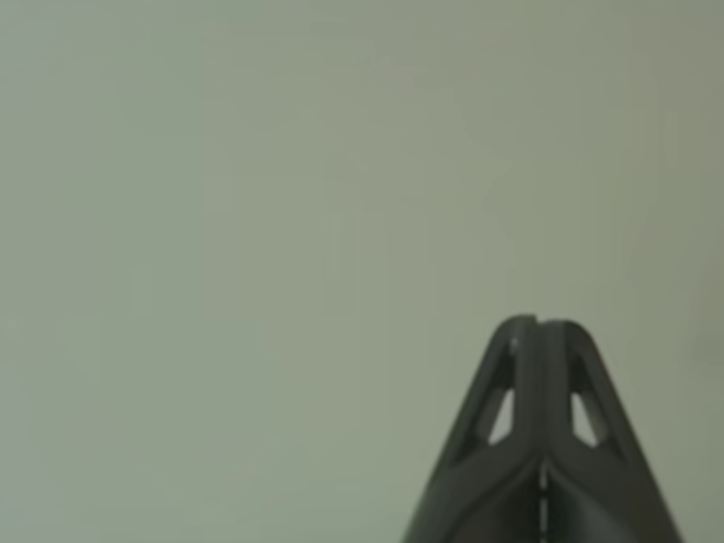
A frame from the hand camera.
Tell me the distance from the viewpoint to the point at <95, 522>. [centimetres] Number only.
Answer:
85.6
Tell me the distance from the viewpoint to the point at <472, 314>. [centimetres] Number only.
Answer:
71.0
Tell me the distance from the viewpoint to the point at <274, 382>. [centimetres] Number only.
Answer:
75.6
Tell me the distance from the viewpoint to the point at <10, 460>. [centimetres] Number only.
Answer:
82.3
Tell me the distance from the viewpoint to the point at <47, 15>. [centimetres] Number only.
Answer:
61.3
Tell me the distance from the viewpoint to the point at <275, 324>. [centimetres] Number only.
Answer:
72.7
So how far is the point at <95, 522> from the point at <47, 15>? [centimetres] Number only.
Answer:
50.1
Is the point at <150, 428> in excess of 200 centimetres from the lens?
Answer:
no
